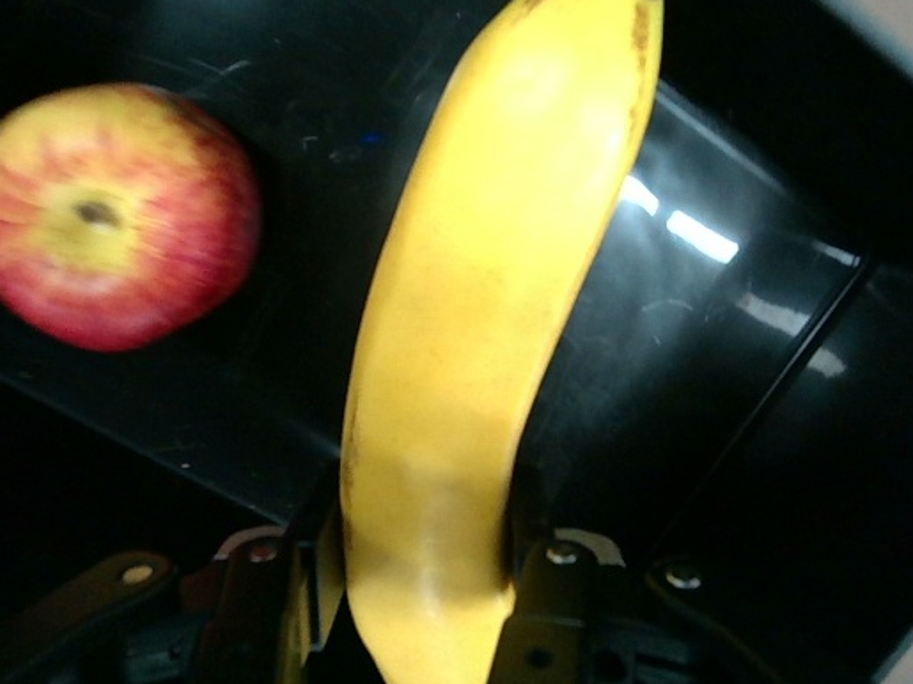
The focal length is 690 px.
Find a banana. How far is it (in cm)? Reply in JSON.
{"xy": [532, 139], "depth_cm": 10.9}
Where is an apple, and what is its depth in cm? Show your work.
Location: (110, 201)
Endpoints: (112, 84), (112, 349)
Apparent size = 349 - 84 = 265 px
True size: about 6.9 cm
Depth = focal length * true size / apparent size = 690 * 6.9 / 265 = 18.0 cm
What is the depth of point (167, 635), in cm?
10.6
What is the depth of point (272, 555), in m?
0.119
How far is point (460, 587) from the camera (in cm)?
13.9
